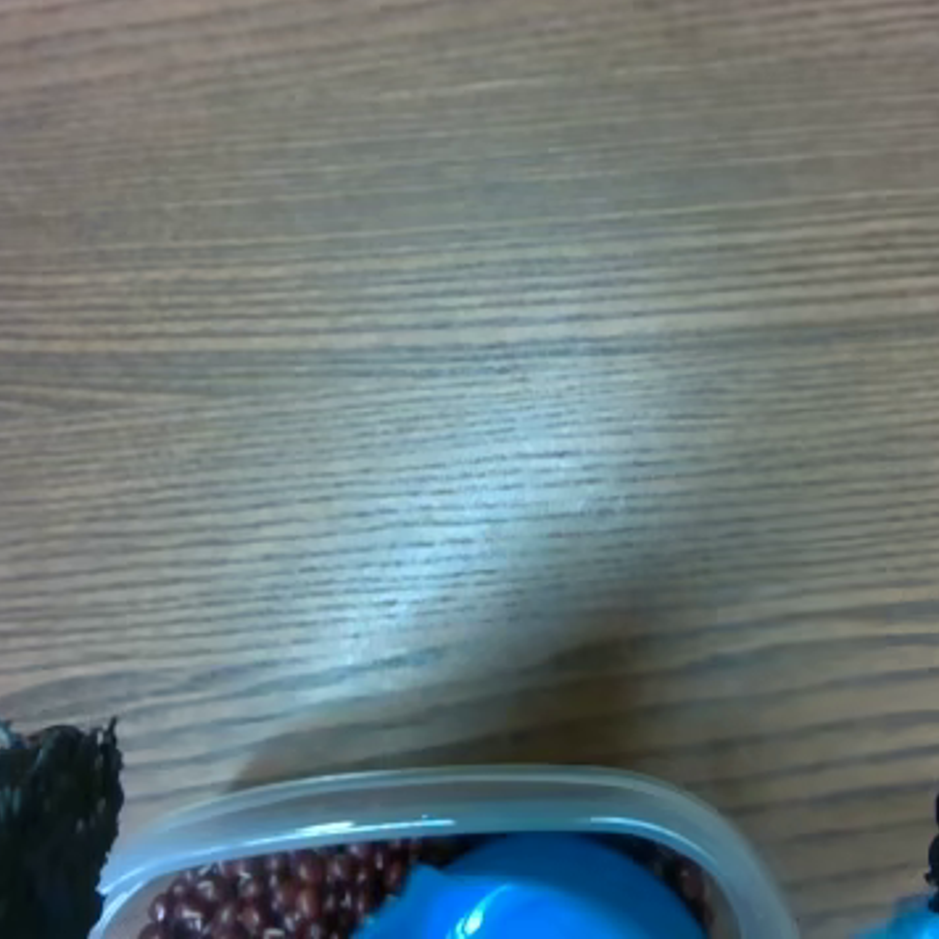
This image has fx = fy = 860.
Tell me how far into the scene the blue scoop sits, measured from the camera. Answer in cm. No need to be exact. Return JSON.

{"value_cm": 16}

Alignment to the blue scoop, two components please: lateral and vertical. Answer in cm. No need to be exact. Return JSON. Positive means right and up.

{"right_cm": 0, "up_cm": -7}

